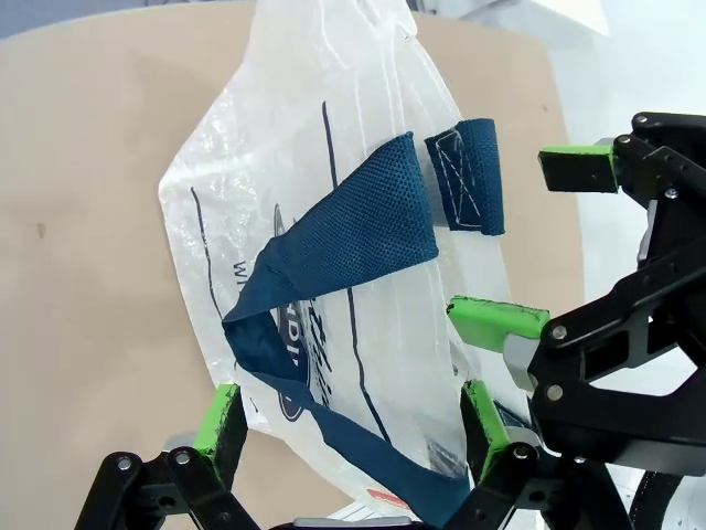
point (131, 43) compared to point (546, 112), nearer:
point (131, 43)
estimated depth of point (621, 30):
71 cm
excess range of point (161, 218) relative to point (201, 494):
24 cm
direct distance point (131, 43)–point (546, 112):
72 cm
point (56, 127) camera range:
26 cm
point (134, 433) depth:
30 cm
